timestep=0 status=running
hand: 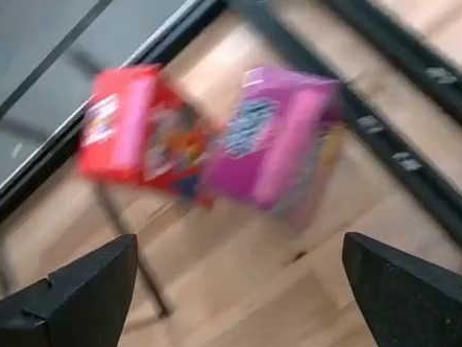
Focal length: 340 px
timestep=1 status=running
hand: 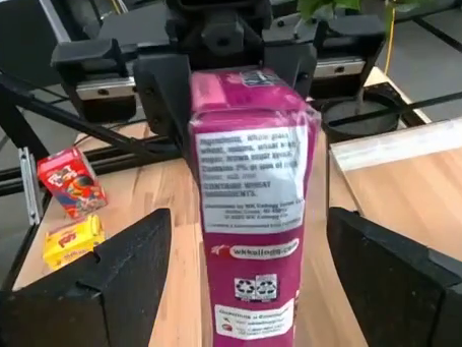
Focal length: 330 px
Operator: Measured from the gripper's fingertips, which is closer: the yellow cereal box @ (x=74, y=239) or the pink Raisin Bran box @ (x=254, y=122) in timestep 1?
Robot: the pink Raisin Bran box
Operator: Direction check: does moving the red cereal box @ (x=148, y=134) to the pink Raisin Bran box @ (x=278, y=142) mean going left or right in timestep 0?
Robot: right
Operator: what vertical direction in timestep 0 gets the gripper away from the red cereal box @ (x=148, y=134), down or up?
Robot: down
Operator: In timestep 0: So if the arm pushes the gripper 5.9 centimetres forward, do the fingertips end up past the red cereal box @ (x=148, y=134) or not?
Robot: no
